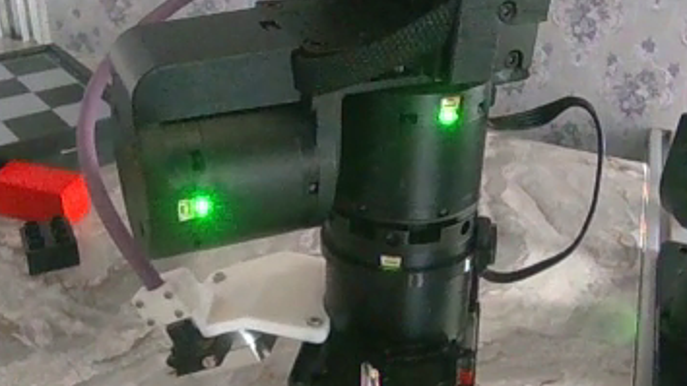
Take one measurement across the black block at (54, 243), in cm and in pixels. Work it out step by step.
Real size: about 3.0 cm
Edges: (25, 250), (74, 239)
Size in pixels = sqrt((74 - 25)^2 + (250 - 239)^2) = 50 px
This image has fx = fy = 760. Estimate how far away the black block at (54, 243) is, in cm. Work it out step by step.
Depth = focal length * real size / size in pixels = 760 * 3.0 / 50 = 45.6 cm
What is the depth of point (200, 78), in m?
0.21
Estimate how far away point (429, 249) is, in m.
0.26
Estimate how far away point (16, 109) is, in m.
0.60
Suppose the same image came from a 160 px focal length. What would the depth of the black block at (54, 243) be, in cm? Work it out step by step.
Depth = focal length * real size / size in pixels = 160 * 3.0 / 50 = 9.6 cm
